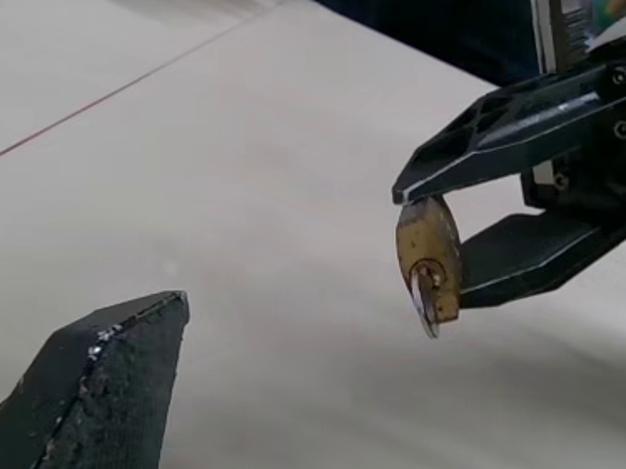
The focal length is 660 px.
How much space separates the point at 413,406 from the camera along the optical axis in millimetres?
270

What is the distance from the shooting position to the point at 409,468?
24.2 cm

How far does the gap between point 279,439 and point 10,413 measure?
0.179m

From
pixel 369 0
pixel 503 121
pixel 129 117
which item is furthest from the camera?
pixel 369 0

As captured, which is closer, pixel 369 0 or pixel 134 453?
pixel 134 453

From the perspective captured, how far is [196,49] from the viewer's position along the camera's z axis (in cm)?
51.9

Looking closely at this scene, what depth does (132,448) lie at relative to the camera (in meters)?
0.078

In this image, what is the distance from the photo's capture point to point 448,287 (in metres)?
0.139

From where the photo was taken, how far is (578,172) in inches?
7.16

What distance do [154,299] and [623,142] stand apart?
0.133 m

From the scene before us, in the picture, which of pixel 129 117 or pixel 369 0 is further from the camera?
pixel 369 0

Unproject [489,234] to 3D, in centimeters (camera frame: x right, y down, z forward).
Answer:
(4.6, 0.0, 17.1)

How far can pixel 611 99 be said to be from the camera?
16.7cm

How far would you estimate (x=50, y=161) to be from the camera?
1.105 feet

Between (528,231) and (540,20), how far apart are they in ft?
0.199

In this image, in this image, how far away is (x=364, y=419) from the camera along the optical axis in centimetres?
25.6

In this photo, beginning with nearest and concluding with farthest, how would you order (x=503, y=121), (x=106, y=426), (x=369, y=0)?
(x=106, y=426)
(x=503, y=121)
(x=369, y=0)

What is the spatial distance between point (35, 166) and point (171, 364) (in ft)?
0.875

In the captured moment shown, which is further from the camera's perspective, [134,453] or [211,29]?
[211,29]

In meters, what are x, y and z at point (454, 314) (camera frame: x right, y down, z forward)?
(0.030, 0.017, 0.140)

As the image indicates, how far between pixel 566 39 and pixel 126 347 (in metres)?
0.155

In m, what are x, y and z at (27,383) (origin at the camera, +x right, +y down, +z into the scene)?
(-0.030, 0.016, 0.070)

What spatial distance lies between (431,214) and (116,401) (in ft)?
0.275
